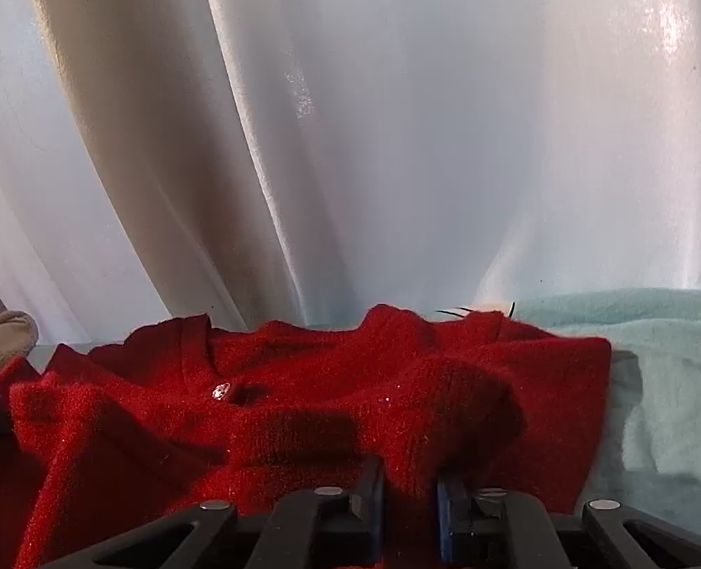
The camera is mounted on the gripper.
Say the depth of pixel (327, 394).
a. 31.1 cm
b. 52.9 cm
a
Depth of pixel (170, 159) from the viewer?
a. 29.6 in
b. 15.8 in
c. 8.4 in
b
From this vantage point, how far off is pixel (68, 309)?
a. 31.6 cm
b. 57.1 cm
b
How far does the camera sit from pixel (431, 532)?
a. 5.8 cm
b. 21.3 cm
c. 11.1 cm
c
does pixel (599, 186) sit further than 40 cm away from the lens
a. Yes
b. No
b
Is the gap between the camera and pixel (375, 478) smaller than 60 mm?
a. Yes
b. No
b
